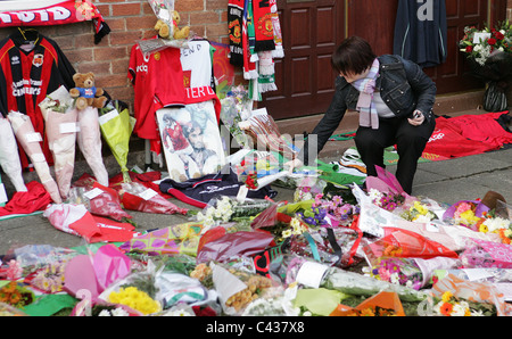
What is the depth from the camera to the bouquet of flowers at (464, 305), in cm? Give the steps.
Edges: (432, 307), (495, 307)
True size parallel to the image plane ~ 27.6 cm
Apparent size = 495 - 432 = 63 px
Focal length ~ 720 px
Distance = focal length * true size / apparent size = 720 * 27.6 / 63 = 315.4 cm
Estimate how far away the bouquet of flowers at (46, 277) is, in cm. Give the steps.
Edges: (30, 279), (64, 279)
True size parallel to the image plane ~ 16.0 cm
Apparent size = 64 - 30 = 34 px
Distance = focal length * true size / apparent size = 720 * 16.0 / 34 = 338.8 cm
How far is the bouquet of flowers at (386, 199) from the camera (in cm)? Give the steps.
Edges: (367, 192), (404, 200)
True size parallel to the image plane ~ 23.0 cm
Apparent size = sqrt((404 - 367)**2 + (200 - 192)**2) = 38 px
Distance = focal length * true size / apparent size = 720 * 23.0 / 38 = 435.8 cm
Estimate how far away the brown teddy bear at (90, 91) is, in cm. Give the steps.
Edges: (69, 91), (104, 91)
True size parallel to the image plane ~ 25.2 cm
Apparent size = 104 - 69 = 35 px
Distance = focal length * true size / apparent size = 720 * 25.2 / 35 = 518.4 cm
